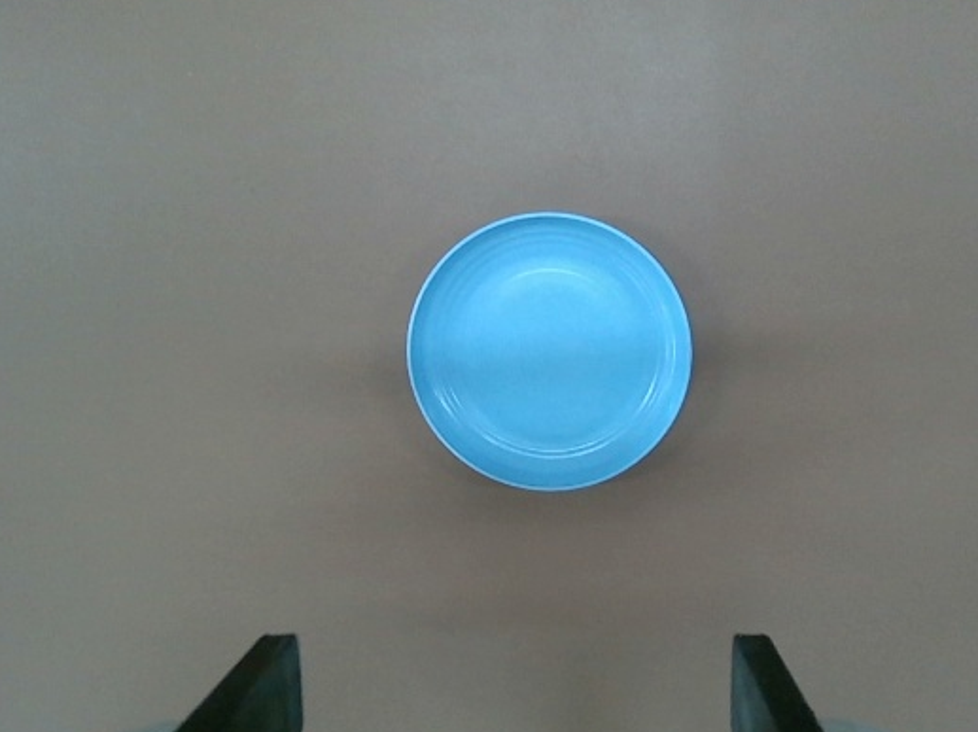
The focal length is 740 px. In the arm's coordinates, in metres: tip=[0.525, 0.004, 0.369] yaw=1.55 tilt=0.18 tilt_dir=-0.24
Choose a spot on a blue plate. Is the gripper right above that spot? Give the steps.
Blue plate: at (547, 337)
Where the gripper would land: (569, 324)
Gap right in the image ≈ -0.015 m
Gap up in the image ≈ -0.008 m
Image right, in the arm's axes = (cos(yaw), sin(yaw)) = (cos(1.55), sin(1.55)) = (0.021, 1.000)
Image up, in the arm's axes = (-sin(yaw), cos(yaw)) = (-1.000, 0.021)
Move = gap right × image right + gap up × image up = -0.015 × (0.021, 1.000) + (-0.008) × (-1.000, 0.021) = (0.008, -0.015) m
Target = tip + move = (0.525, 0.004) + (0.008, -0.015) = (0.533, -0.011) m
Length of the move = √(0.008² + (-0.015)²) = 0.017 m
Lined up (within 0.02 m)? 0.017 < 0.02, so yes
